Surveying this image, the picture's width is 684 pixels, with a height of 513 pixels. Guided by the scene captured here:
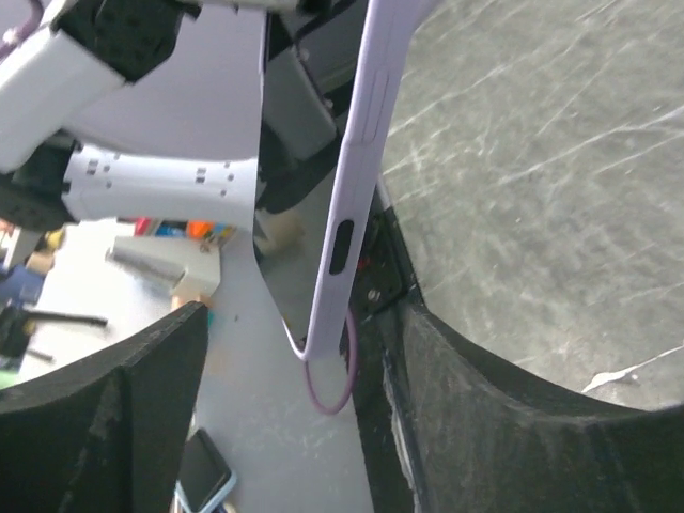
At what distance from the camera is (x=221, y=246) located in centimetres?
92.6

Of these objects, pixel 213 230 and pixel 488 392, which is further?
pixel 213 230

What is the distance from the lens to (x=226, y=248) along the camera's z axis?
0.91m

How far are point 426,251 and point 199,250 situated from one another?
1.804 ft

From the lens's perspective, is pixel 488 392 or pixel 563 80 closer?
pixel 488 392

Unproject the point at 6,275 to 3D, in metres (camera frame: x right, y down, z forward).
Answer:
(-1.963, 0.109, 2.607)

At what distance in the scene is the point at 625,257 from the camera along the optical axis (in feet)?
1.09

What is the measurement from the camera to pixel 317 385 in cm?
54.9

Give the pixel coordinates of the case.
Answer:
(358, 182)

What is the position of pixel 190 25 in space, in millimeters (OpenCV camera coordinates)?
(-204, -312, 612)

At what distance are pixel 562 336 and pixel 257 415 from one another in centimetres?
43.1

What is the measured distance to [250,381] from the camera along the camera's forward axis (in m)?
0.68

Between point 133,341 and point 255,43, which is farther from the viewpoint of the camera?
point 255,43

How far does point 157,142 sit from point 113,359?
0.72m

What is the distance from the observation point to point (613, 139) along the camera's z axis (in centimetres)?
36.4

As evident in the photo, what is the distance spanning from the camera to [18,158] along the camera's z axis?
0.38 metres

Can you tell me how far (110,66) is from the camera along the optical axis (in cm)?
30.0

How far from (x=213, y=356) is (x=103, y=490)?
2.505 ft
